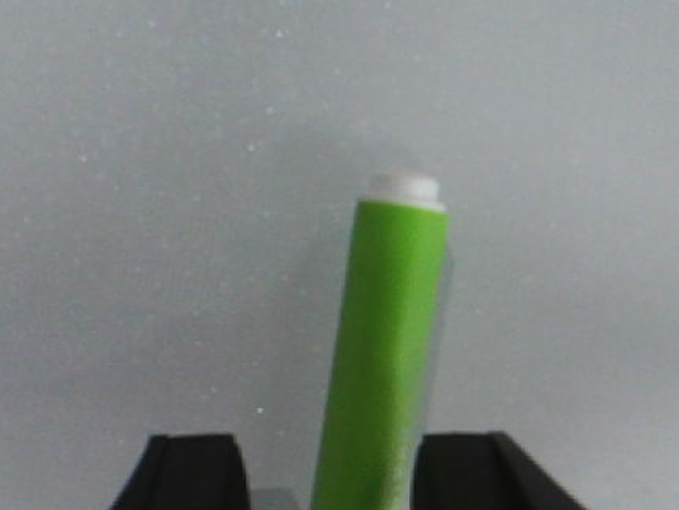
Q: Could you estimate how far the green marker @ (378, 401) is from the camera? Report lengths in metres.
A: Approximately 0.119 metres.
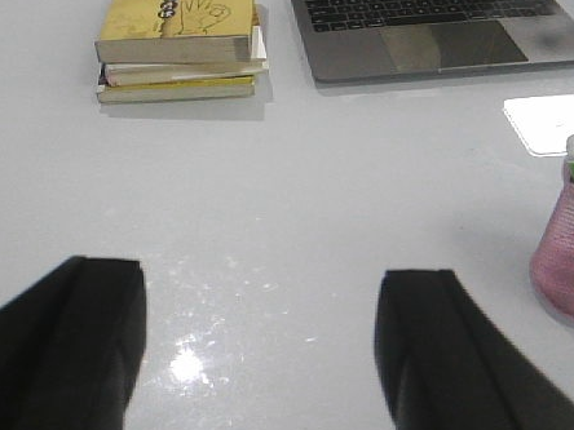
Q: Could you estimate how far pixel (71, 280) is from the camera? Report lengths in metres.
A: Approximately 0.105 metres.
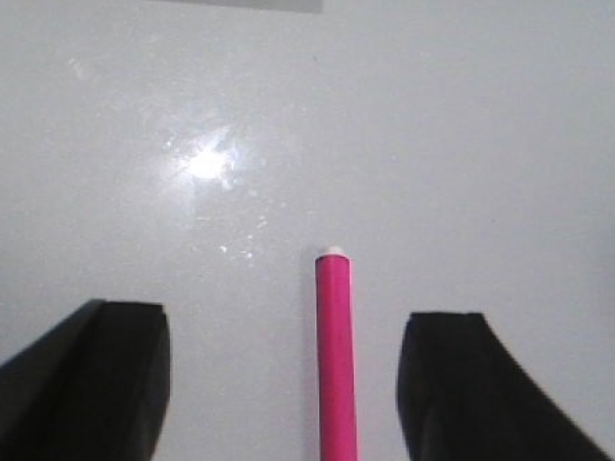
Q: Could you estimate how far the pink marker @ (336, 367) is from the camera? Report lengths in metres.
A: Approximately 0.290 metres.
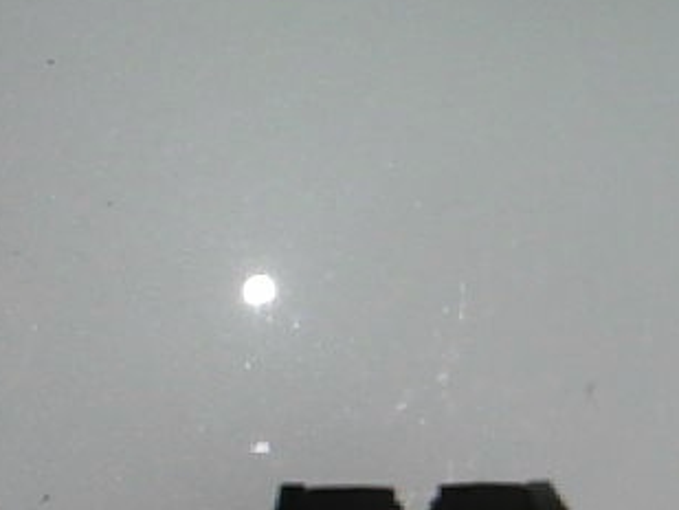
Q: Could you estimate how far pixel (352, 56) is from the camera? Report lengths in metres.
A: Approximately 0.498 metres.
